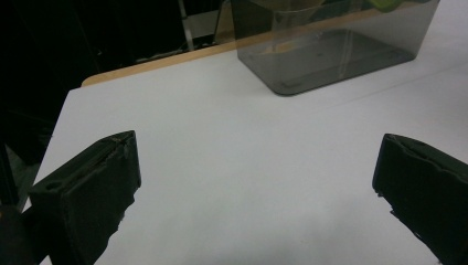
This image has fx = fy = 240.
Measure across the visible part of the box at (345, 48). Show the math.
Physical size ~ 25.2 cm
Edge pixels: (237, 48), (418, 48)
Apparent size = 418 - 237 = 181 px
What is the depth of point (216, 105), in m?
0.302
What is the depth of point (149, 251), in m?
0.169
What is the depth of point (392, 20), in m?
0.282
